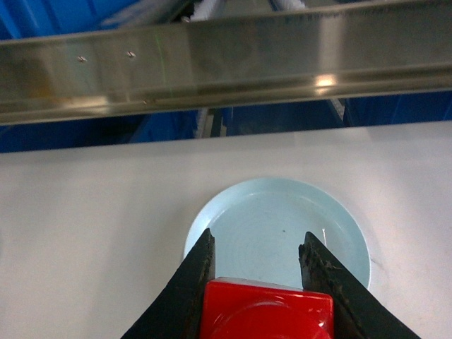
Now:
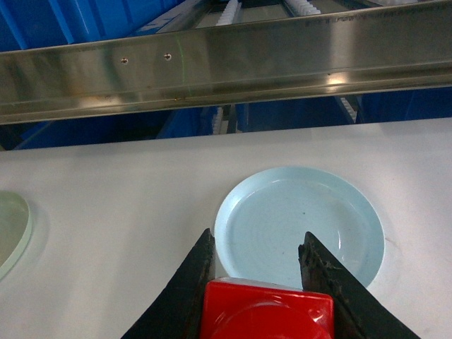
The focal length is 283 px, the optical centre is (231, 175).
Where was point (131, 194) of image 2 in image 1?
[97, 207]
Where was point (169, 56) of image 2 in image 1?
[133, 55]
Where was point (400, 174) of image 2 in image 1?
[388, 185]
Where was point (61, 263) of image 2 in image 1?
[13, 288]
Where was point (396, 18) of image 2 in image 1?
[386, 15]
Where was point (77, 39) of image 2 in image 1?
[24, 34]
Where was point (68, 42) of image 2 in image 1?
[13, 36]
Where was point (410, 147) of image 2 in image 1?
[399, 155]
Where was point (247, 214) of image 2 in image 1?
[222, 231]
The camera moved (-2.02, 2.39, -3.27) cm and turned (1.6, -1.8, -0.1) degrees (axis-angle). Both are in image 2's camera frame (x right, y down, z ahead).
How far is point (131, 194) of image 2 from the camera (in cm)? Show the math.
Same point in image 1: (97, 207)
Lens distortion: small
Corrected for the turn = (97, 207) rotated by (-1.6, 1.8, 0.1) degrees = (107, 214)
Disparity in x = 107 - 131 = -24 px
Pixels from centre = 107 - 231 = -124 px
Depth = (focal length * move right - pixels from centre * move ahead) / disparity = (283 * (-2.02) - (-124) * (-3.27)) / (-24) = (-571.66 - 405.48) / (-24) = -977.14 / (-24) = 40.7 cm
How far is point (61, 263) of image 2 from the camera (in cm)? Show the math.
Same point in image 1: (13, 288)
Lens distortion: small
Corrected for the turn = (13, 288) rotated by (-1.6, 1.8, 0.1) degrees = (24, 294)
Disparity in x = 24 - 61 = -37 px
Pixels from centre = 24 - 231 = -207 px
Depth = (focal length * move right - pixels from centre * move ahead) / disparity = (283 * (-2.02) - (-207) * (-3.27)) / (-37) = (-571.66 - 676.89) / (-37) = -1248.55 / (-37) = 33.7 cm
